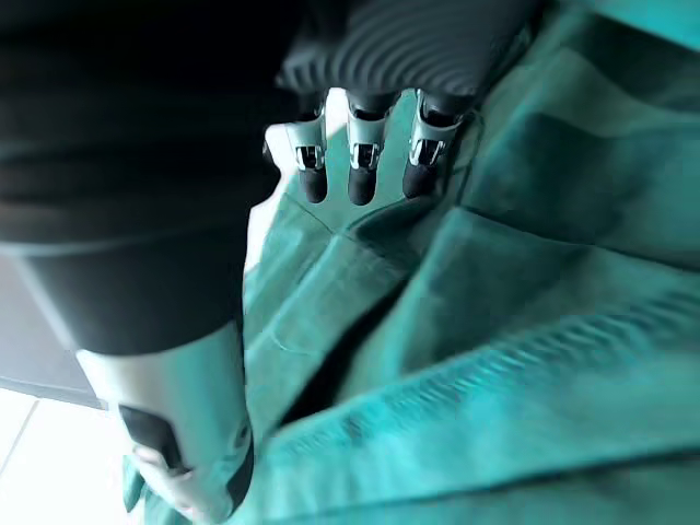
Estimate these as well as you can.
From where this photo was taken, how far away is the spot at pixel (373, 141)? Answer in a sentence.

The camera is 15 centimeters from the spot at pixel (373, 141).

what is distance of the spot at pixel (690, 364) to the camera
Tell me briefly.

About 9 centimeters from the camera.

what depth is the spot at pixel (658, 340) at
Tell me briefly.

Looks like 9 centimeters.

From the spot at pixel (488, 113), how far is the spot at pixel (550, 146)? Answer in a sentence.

The distance is about 5 centimeters.

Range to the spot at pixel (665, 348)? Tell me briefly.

Maybe 9 centimeters.

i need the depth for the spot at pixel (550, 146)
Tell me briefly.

About 14 centimeters from the camera.

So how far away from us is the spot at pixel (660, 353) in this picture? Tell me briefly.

10 centimeters.

